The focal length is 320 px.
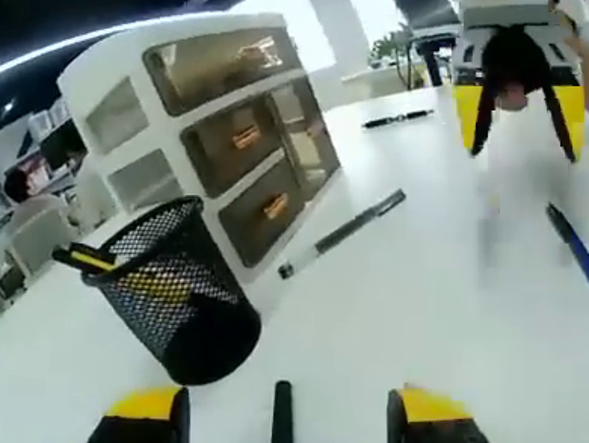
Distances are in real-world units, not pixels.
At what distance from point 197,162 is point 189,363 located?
0.143m

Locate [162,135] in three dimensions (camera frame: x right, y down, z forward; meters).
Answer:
(-0.100, -0.067, 0.223)

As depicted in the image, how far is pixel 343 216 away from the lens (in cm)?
31.4

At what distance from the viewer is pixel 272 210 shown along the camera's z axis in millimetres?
287

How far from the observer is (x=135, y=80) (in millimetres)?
202

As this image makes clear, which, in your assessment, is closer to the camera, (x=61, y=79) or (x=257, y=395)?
(x=257, y=395)

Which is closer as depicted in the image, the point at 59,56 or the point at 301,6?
the point at 59,56

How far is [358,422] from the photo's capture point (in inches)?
4.98

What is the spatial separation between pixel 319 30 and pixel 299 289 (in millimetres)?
4645

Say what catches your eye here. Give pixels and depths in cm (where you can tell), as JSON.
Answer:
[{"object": "white bench", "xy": [449, 310], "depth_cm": 16.4}, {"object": "black mesh pen cup", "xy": [169, 291]}]

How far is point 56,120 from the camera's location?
356.4 centimetres

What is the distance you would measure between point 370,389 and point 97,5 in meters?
4.068

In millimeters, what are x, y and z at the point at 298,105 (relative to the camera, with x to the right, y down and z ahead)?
(5, -133, 349)

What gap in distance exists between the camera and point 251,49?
0.286 m

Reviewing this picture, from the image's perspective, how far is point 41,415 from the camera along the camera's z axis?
19.2 centimetres

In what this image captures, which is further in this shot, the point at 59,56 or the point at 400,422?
the point at 59,56

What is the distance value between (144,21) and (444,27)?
4.282 meters

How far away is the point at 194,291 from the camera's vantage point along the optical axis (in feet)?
0.551
